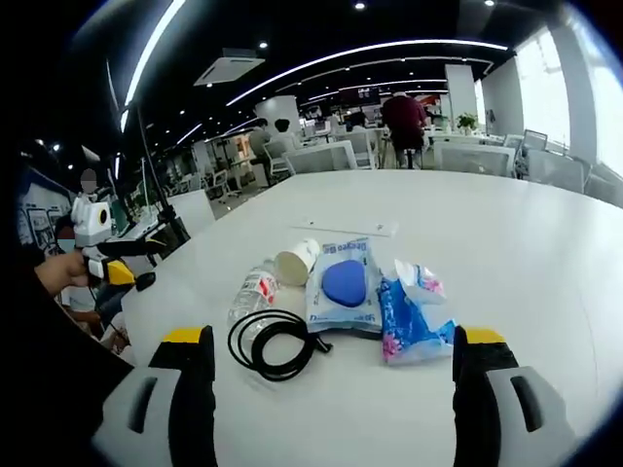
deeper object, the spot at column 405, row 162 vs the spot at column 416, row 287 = spot at column 405, row 162
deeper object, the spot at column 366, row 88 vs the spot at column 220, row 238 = spot at column 366, row 88
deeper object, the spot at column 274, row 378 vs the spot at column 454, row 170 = spot at column 454, row 170
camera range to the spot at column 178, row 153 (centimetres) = 432.9
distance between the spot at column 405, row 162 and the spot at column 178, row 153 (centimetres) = 577.9
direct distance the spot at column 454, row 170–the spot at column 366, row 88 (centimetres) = 271.6
